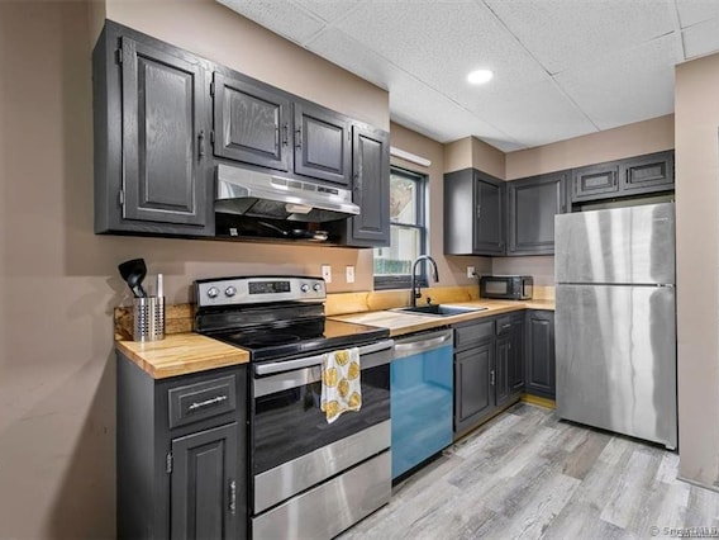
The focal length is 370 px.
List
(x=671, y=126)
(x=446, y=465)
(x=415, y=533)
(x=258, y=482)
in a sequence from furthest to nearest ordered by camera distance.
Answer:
(x=671, y=126)
(x=446, y=465)
(x=415, y=533)
(x=258, y=482)

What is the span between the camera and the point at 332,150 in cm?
225

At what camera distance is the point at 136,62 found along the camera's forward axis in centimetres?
157

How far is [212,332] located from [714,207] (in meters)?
2.84

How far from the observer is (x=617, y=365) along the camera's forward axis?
2717mm

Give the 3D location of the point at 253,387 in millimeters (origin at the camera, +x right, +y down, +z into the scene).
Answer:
(-406, 452, 1470)

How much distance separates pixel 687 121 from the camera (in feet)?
7.02

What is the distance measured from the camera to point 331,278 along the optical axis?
2589 millimetres

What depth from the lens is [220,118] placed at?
5.90 feet

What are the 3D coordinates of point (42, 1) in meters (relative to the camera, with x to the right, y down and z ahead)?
(-1.31, -1.11, 1.62)

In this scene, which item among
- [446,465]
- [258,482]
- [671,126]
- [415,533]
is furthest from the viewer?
[671,126]

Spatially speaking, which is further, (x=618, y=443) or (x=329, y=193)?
(x=618, y=443)

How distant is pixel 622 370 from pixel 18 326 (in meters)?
3.54

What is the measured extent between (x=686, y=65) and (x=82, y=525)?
3965mm

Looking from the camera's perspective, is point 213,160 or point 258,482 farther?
point 213,160

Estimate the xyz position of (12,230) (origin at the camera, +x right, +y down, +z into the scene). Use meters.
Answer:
(-1.37, -0.16, 1.55)

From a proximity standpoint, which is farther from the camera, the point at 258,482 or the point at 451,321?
the point at 451,321

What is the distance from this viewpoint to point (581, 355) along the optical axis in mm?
2892

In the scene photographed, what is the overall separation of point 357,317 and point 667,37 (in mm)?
2418

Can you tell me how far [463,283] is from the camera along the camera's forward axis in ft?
12.7

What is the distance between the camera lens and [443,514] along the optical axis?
1.91m

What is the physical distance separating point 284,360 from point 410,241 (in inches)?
87.4

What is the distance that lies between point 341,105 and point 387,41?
48 centimetres
